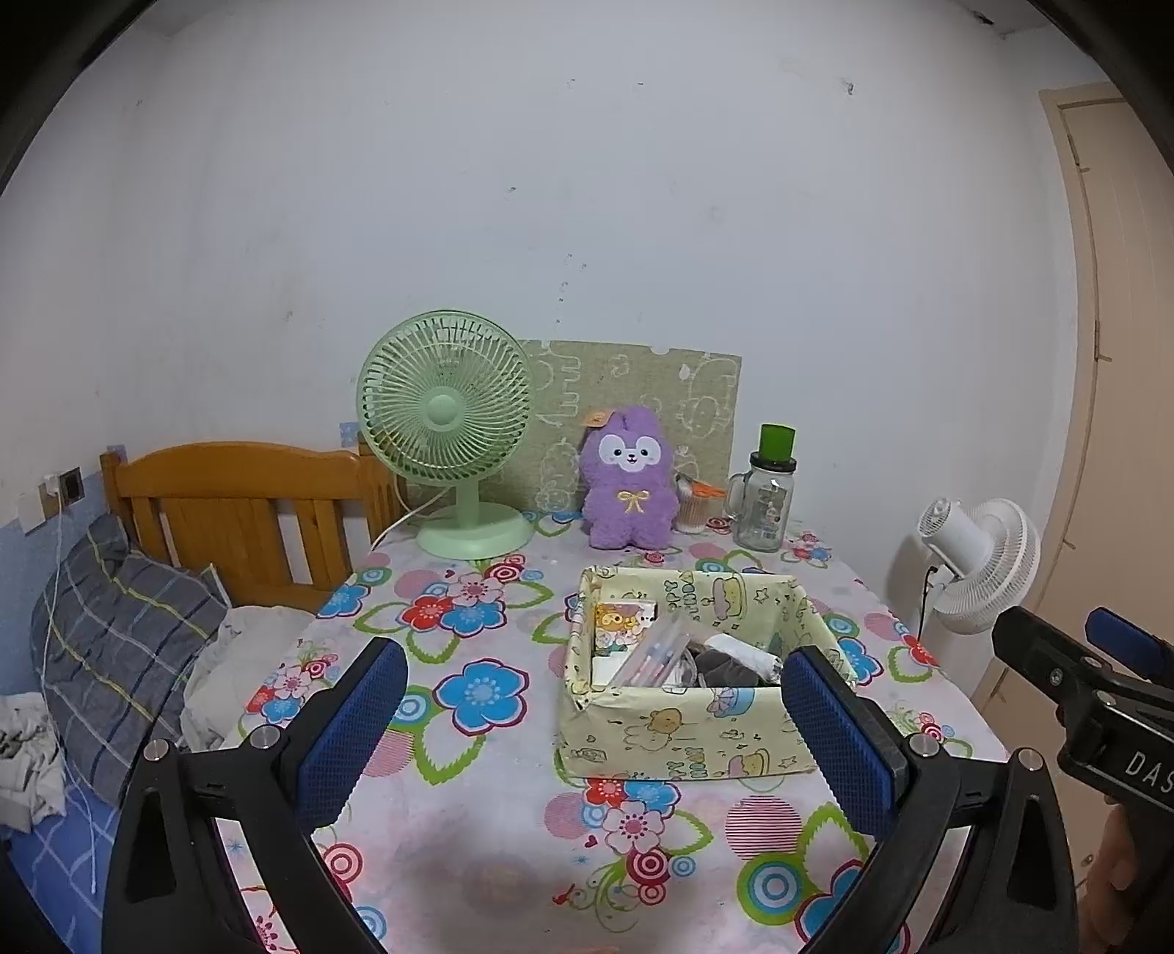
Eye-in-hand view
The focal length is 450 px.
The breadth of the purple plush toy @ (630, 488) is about 5.2 inches.
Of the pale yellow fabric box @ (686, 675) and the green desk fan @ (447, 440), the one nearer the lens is the pale yellow fabric box.
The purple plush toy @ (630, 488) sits 24.9 inches from the camera.
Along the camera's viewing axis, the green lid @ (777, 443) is 23.8 inches out.
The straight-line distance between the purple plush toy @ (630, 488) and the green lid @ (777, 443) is 8.8 inches.
